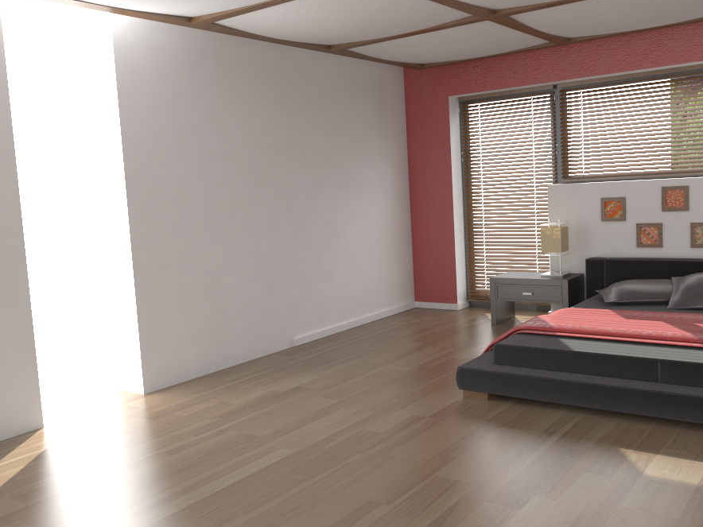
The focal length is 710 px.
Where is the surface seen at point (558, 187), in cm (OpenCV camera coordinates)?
(182, -66, 618)

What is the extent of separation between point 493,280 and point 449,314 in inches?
31.5

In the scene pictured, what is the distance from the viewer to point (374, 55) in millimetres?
5866

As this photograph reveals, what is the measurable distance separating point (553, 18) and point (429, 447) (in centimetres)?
310

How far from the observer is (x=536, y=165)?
6.63 metres

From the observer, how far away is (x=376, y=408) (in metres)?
4.10

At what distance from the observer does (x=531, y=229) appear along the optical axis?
6737 millimetres

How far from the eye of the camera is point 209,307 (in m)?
5.10

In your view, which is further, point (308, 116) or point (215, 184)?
point (308, 116)

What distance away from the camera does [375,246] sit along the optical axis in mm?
6760

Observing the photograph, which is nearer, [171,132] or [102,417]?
[102,417]

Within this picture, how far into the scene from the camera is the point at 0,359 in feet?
12.8

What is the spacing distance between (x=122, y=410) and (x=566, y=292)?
3.56 meters

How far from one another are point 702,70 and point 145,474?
202 inches

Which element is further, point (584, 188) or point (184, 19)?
point (584, 188)

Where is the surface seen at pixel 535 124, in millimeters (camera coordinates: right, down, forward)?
(1709, -1293, 6541)

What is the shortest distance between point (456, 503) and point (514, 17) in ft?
11.2

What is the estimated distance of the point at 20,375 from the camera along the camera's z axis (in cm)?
398

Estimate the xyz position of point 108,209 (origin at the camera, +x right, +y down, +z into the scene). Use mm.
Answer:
(-1604, -357, 4648)

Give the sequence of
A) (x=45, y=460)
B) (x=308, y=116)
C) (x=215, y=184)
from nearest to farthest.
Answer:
(x=45, y=460) < (x=215, y=184) < (x=308, y=116)

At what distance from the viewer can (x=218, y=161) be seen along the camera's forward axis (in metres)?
5.13

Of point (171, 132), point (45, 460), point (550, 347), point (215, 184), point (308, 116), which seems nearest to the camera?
point (45, 460)

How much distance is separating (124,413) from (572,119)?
455 centimetres
